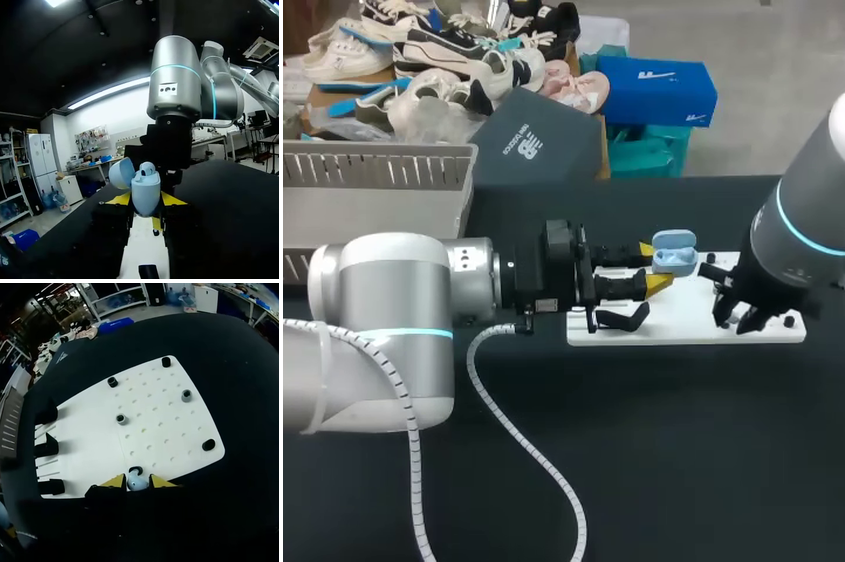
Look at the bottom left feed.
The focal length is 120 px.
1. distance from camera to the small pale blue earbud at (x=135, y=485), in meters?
0.082 meters
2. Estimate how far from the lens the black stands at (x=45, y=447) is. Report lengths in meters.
0.139 meters
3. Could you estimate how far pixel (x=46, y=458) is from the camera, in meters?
0.161 meters
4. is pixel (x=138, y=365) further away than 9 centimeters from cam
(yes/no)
yes
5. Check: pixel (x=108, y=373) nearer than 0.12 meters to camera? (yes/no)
no
